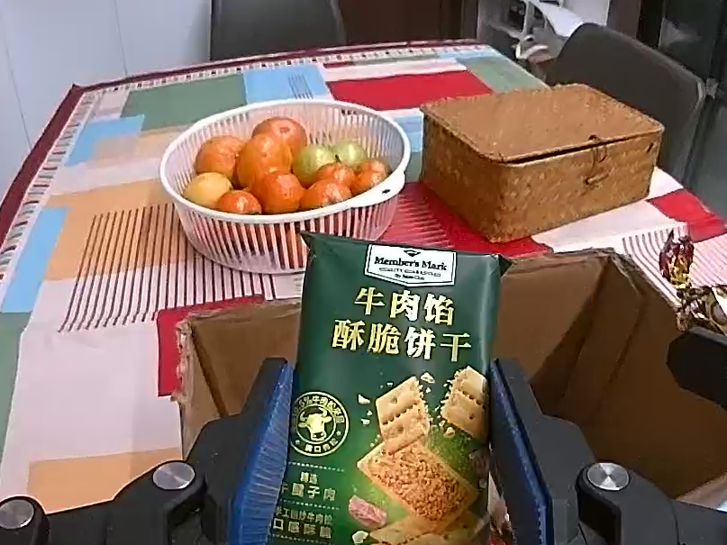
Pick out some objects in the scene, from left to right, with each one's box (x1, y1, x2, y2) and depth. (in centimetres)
- white plastic fruit basket: [159, 99, 410, 274], 47.9 cm
- orange fruit: [194, 135, 245, 182], 58.7 cm
- orange fruit: [214, 190, 262, 214], 48.1 cm
- orange fruit: [234, 133, 292, 189], 56.2 cm
- orange fruit: [252, 171, 304, 214], 48.9 cm
- orange fruit: [252, 116, 308, 156], 63.1 cm
- green fruit: [292, 144, 338, 187], 56.4 cm
- orange fruit: [299, 178, 352, 210], 49.4 cm
- orange fruit: [351, 159, 389, 195], 57.2 cm
- brown wicker box: [421, 84, 663, 241], 50.4 cm
- black chair: [550, 23, 704, 176], 81.2 cm

